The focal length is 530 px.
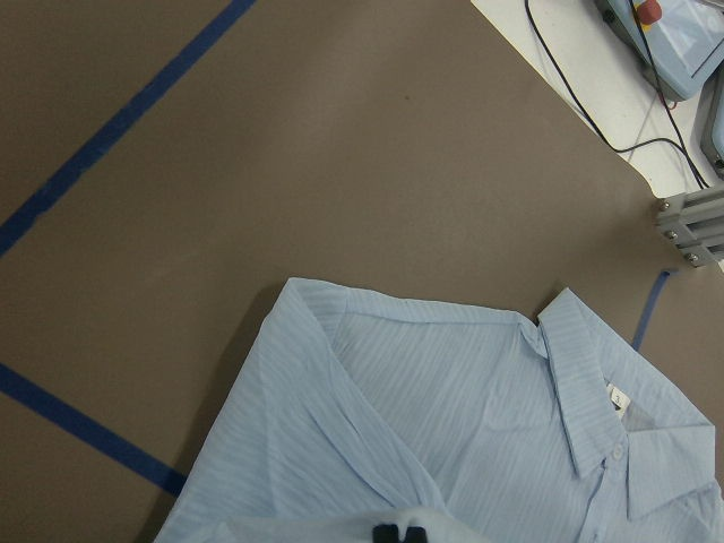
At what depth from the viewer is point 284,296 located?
12.18 inches

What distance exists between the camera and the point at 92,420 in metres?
0.26

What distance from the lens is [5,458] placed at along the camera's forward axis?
23.7 cm

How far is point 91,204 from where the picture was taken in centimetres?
27.1

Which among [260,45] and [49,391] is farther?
[260,45]

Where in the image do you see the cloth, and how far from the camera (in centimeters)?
(453,430), 34.6 centimeters

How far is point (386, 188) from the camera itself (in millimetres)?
356

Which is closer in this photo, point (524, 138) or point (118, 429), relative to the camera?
point (118, 429)

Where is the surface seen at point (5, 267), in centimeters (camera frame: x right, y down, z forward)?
(-17.0, -0.3, 24.9)

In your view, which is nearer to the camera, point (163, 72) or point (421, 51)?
point (163, 72)

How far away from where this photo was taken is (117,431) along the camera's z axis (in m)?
0.26

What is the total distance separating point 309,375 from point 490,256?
16.5cm

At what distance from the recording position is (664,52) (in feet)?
2.18

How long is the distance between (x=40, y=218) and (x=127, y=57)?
0.10 m

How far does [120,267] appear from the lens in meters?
0.27

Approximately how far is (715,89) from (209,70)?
75.4cm

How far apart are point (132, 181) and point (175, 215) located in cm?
2.8

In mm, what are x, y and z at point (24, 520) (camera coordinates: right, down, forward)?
(-153, 111, 236)
